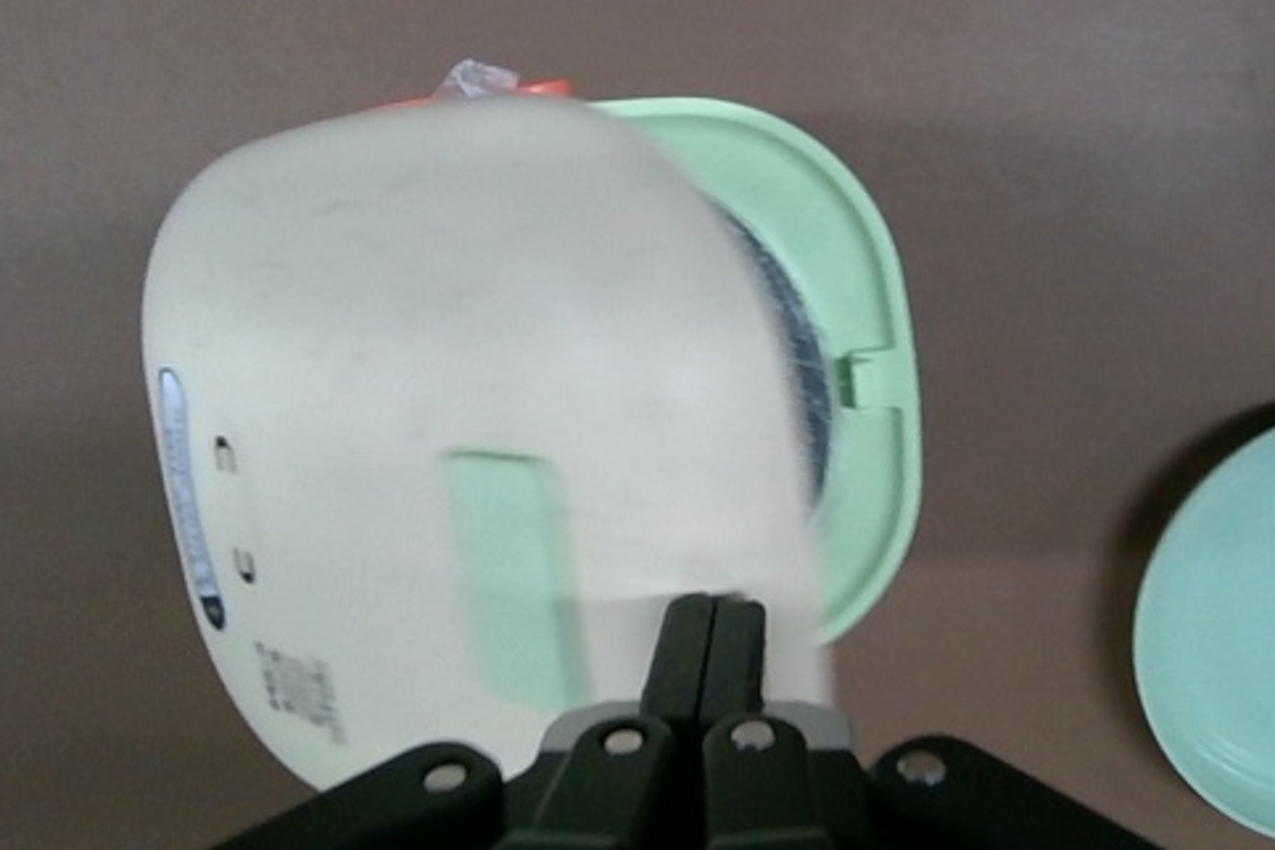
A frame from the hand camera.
How long is the small pale green button from one end to the other? A rough figure will do. Roughly 44 millimetres
what is distance of the small pale green button to the camera
A rough figure will do. Roughly 170 millimetres
